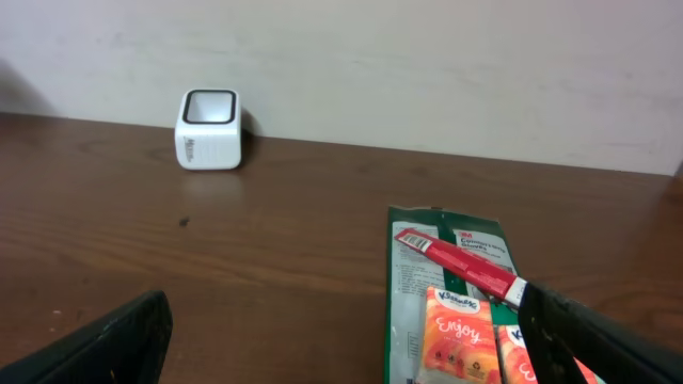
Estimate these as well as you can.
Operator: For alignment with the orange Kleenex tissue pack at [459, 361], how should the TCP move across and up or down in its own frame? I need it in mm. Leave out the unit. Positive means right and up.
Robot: 79, -123
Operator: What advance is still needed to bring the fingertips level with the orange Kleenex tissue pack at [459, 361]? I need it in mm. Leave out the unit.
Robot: 87
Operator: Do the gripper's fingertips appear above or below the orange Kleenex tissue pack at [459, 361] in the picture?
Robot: above
